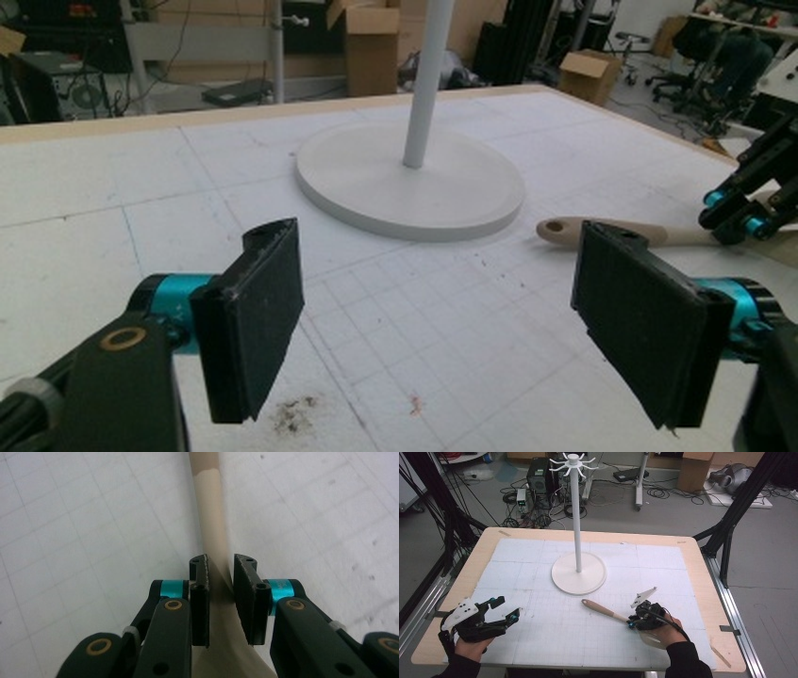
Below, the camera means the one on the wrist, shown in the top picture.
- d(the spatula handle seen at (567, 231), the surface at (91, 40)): 275.3 cm
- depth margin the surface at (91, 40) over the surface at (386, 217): 186.2 cm
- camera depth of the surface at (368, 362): 21.1 cm
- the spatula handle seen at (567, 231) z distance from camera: 30.9 cm
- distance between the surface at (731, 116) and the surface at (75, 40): 445.3 cm
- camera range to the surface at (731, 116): 317.9 cm
